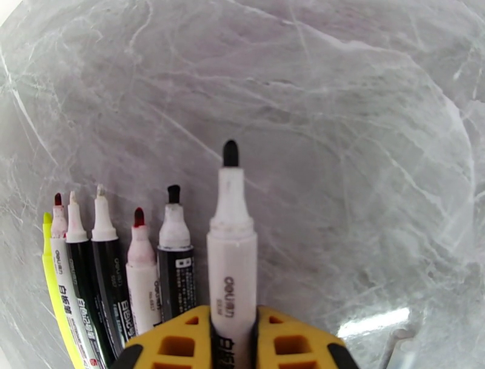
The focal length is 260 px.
What is the fingertip distance to the black-tipped pen at (230, 153) in centimetres? Number only.

6.2

whats the distance gripper tips -> the white cap at (103, 231)
(in centimetres) Number only.

7.4

For a straight-on approach to the white pen at (231, 237), what lateral and vertical repositioning does the gripper need first in centimetres?

left 0.4, then up 4.2

